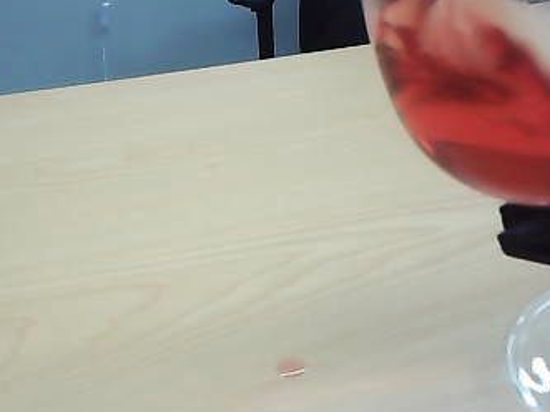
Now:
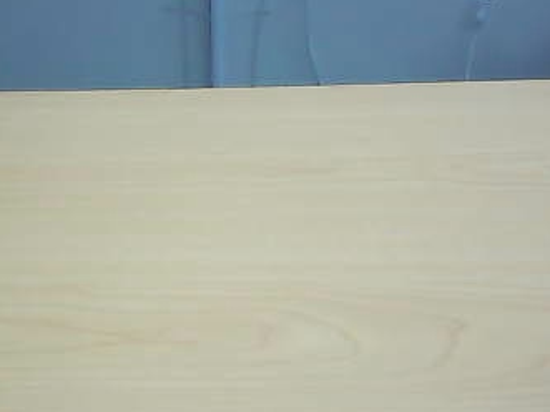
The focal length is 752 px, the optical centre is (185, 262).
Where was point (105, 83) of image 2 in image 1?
out of view
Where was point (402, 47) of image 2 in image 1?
[40, 57]
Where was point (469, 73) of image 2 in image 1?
[107, 76]
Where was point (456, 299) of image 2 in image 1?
[26, 299]
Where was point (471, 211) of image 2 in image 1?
[48, 211]
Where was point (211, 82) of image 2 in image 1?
out of view
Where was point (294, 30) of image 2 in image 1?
out of view
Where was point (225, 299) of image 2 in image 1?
out of view
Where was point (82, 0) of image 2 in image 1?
out of view
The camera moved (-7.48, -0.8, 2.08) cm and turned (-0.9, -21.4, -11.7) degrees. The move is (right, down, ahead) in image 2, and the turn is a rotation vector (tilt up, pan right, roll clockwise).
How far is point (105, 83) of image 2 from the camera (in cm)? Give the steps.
Match in image 1: out of view, so can't triangulate
Depth by eye ≈ 197.8 cm
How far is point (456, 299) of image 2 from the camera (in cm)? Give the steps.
Match in image 1: (26, 299)
Lens distortion: small
Without the rotation = (26, 299) rotated by (0.9, 21.4, 11.7) degrees = (305, 283)
Shift in x = 305 - 456 = -151 px
Pixels from centre = 305 - 185 = 120 px
Depth = (focal length · move right - pixels from centre · move ahead) / shift = (752 · (-7.48) - 120 · 2.08) / (-151) = (-5624.96 - 249.6) / (-151) = -5874.56 / (-151) = 38.9 cm
